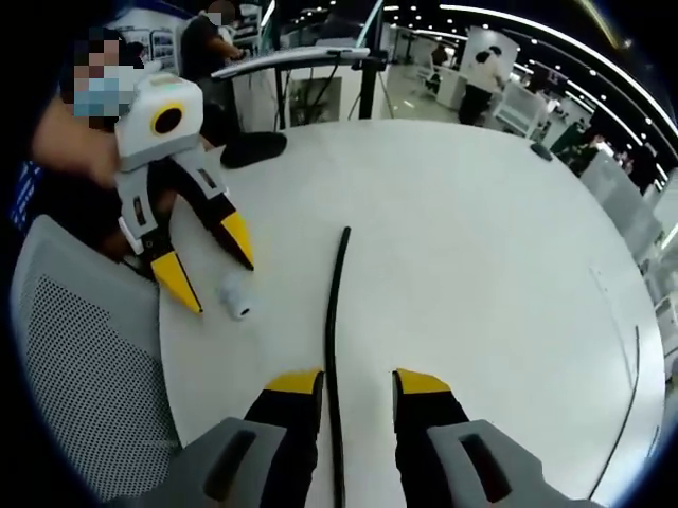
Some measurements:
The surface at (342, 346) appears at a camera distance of 6.1 inches.
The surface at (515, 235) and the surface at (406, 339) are 8.4 inches apart.
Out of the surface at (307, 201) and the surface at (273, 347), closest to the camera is the surface at (273, 347).
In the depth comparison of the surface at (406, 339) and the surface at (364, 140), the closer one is the surface at (406, 339).
